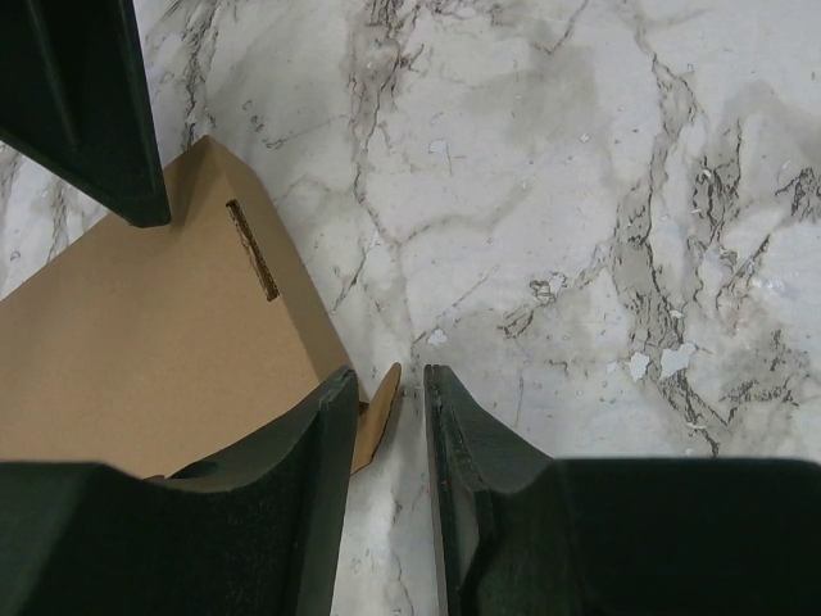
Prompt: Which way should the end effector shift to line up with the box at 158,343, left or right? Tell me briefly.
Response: The box at 158,343 is positioned to the gripper's left.

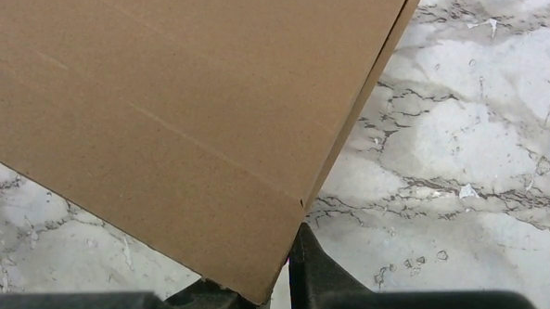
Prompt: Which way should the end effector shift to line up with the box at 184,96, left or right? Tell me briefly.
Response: The box at 184,96 is positioned to the gripper's left.

